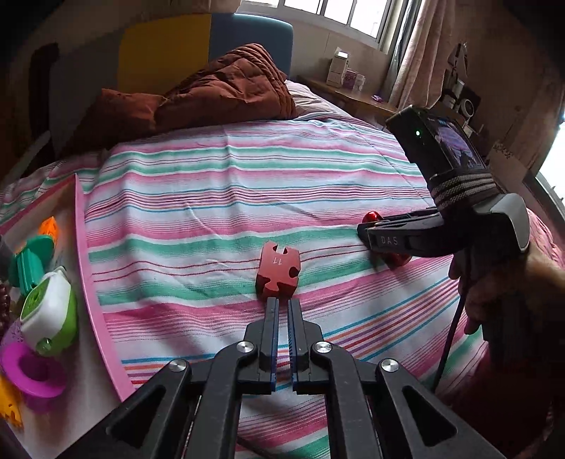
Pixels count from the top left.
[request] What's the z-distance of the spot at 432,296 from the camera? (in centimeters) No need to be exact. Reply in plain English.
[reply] From where the picture was taken, the spot at 432,296 is about 19 cm away.
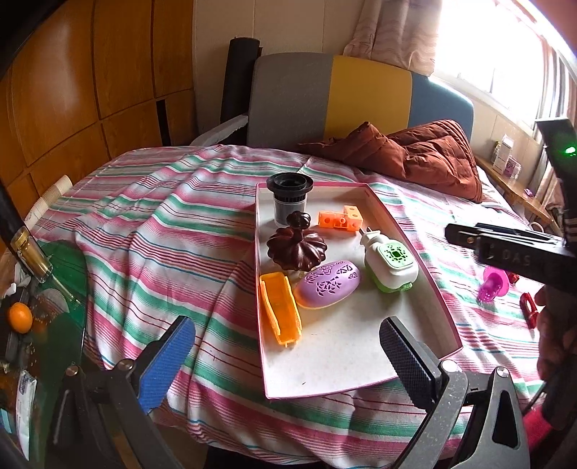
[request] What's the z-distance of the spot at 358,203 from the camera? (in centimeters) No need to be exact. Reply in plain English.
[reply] From where the picture was taken, the spot at 358,203 is about 35 cm away.
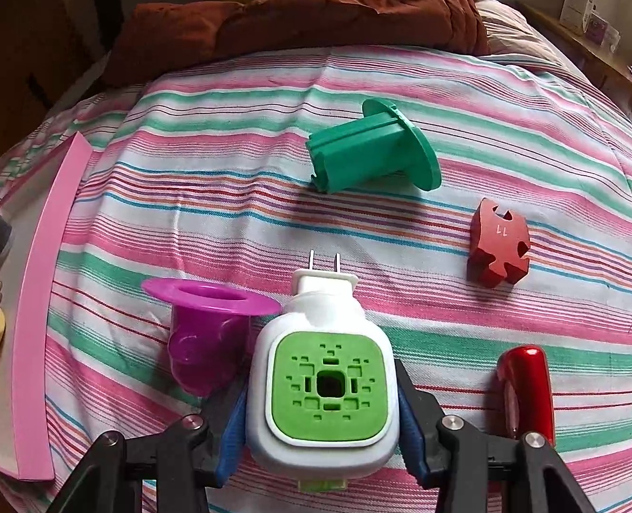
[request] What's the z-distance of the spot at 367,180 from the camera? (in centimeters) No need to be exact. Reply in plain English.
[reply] From where the picture was taken, the spot at 367,180 is about 17 cm away.
